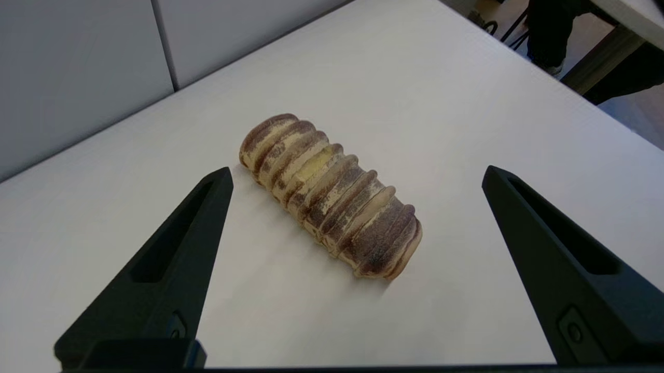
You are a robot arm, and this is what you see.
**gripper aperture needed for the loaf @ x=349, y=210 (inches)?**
approx. 2.4 in

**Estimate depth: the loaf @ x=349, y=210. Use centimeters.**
approx. 22.9 cm

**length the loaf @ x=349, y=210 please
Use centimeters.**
approx. 15.0 cm

